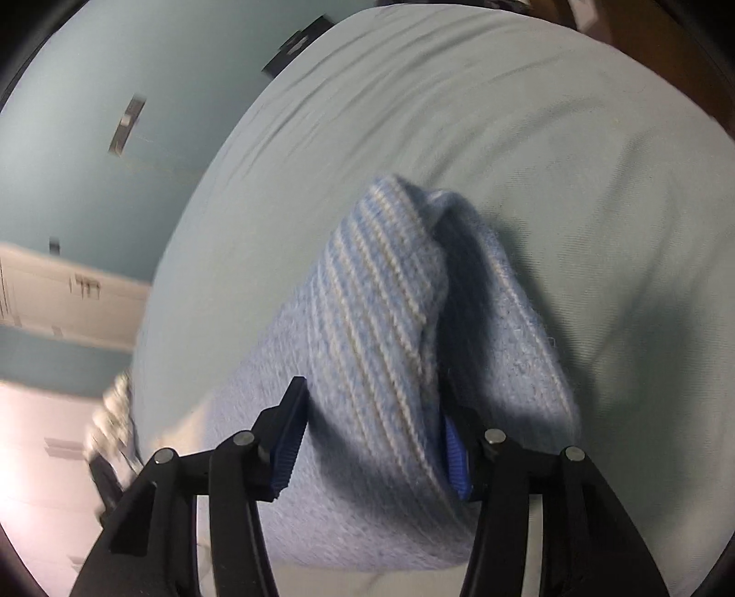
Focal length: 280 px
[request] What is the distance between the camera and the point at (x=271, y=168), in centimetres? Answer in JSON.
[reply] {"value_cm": 35.6}
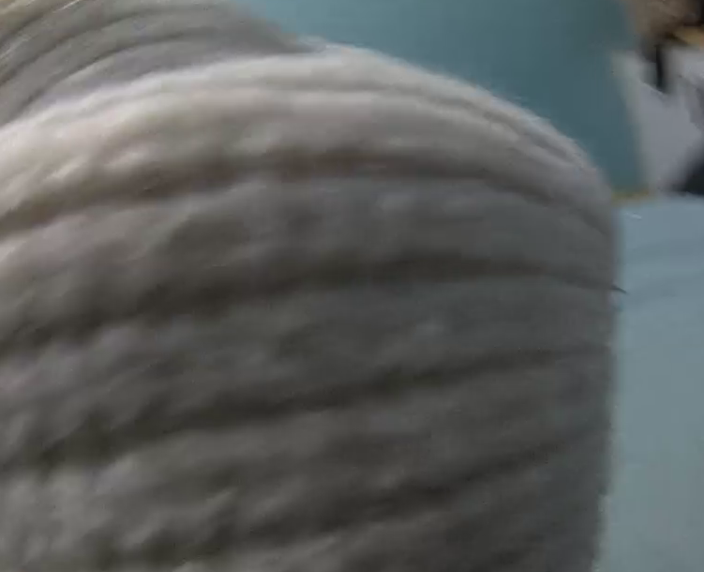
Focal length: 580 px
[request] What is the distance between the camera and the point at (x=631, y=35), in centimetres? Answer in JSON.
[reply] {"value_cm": 161.6}
